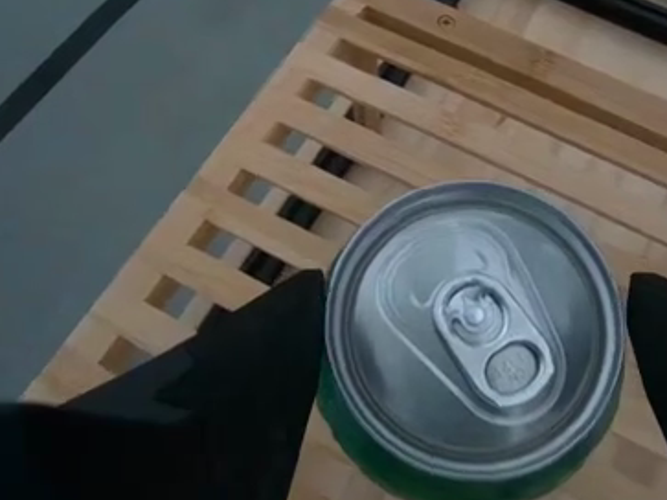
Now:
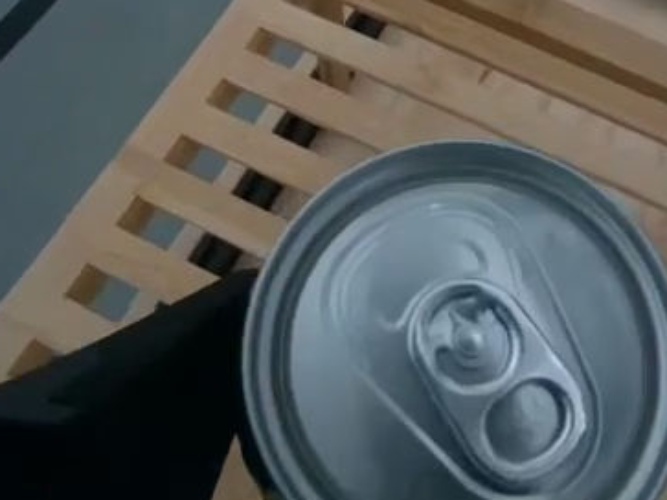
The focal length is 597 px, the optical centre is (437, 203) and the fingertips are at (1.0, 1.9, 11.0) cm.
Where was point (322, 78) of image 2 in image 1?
[356, 118]
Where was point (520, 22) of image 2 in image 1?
[533, 77]
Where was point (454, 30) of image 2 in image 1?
[475, 82]
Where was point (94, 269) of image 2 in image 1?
[169, 279]
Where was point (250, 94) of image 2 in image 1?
[298, 133]
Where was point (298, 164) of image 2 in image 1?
[337, 193]
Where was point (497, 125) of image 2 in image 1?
[510, 165]
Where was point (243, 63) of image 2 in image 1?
[295, 109]
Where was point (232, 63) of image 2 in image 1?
[286, 109]
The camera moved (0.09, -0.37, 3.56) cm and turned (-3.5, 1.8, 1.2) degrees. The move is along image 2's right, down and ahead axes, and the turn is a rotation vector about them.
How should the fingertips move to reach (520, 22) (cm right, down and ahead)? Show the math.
In image 1: (533, 77)
Lens distortion: small
Corrected for the turn = (533, 77) rotated by (3.5, -1.8, -1.2) degrees = (512, 37)
Parallax in y = 37 - 22 = 15 px
Pixels from centre = 37 - 203 = -166 px
Depth = (focal length * move down - pixels from centre * move ahead) / parallax = (597 * (-0.37) - (-166) * 3.56) / 15 = (-220.89 - (-590.96)) / 15 = 370.07 / 15 = 24.7 cm
Right of the camera = (x - centre x) * depth / focal length = (520 - 437) * 24.7 / 597 = 3.4 cm
Down from the camera = (y - centre y) * depth / focal length = (22 - 203) * 24.7 / 597 = -7.5 cm
From the fingertips = (right, down, depth) - fingertips = (3.4, -7.5, 24.7) - (1.0, 1.9, 11.0) = (2.4, -9.4, 13.7) cm
Is that point where the fingertips would close? no
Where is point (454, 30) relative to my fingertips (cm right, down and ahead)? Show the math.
In image 1: (475, 82)
Lens distortion: small, but there's too little parallax to triangulate reliably
Depth by eye ≈ 24.1 cm
Right of the camera = (x - centre x) * depth / focal length = (454 - 437) * 24.1 / 597 = 0.7 cm
Down from the camera = (y - centre y) * depth / focal length = (30 - 203) * 24.1 / 597 = -7.0 cm
From the fingertips = (right, down, depth) - fingertips = (0.7, -7.0, 24.1) - (1.0, 1.9, 11.0) = (-0.3, -8.9, 13.1) cm
Is that point where the fingertips would close? no
